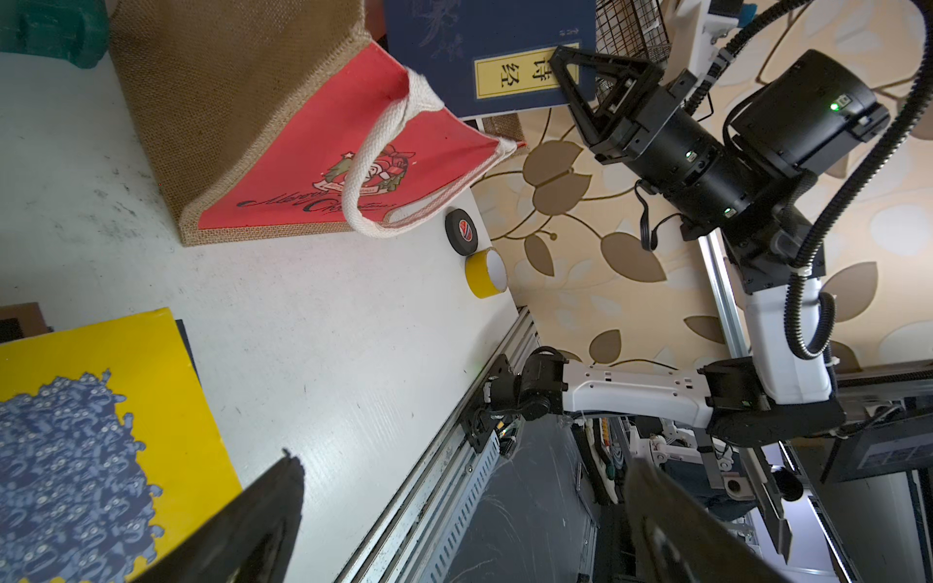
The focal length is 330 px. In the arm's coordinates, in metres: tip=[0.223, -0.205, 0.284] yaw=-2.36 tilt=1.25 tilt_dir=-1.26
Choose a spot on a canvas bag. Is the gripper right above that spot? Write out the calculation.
Canvas bag: pixel (293, 132)
Where the gripper would land: (162, 489)
Offset right in the image ≈ -0.047 m, ignoring height (the point only appears right of the landing spot because of the viewpoint)
Offset up in the image ≈ 0.186 m
Image right, in the arm's axes = (cos(yaw), sin(yaw)) = (cos(-2.36), sin(-2.36)) = (-0.710, -0.704)
Image up, in the arm's axes = (-sin(yaw), cos(yaw)) = (0.704, -0.710)
Move = offset right · image right + offset up · image up = -0.047 · (-0.710, -0.704) + 0.186 · (0.704, -0.710) = (0.164, -0.099) m
Target = tip + move = (0.223, -0.205) + (0.164, -0.099) = (0.387, -0.304) m
Length of the move = √(0.164² + (-0.099)²) = 0.192 m
Lined up (within 0.02 m)? 0.192 ≥ 0.02, so no
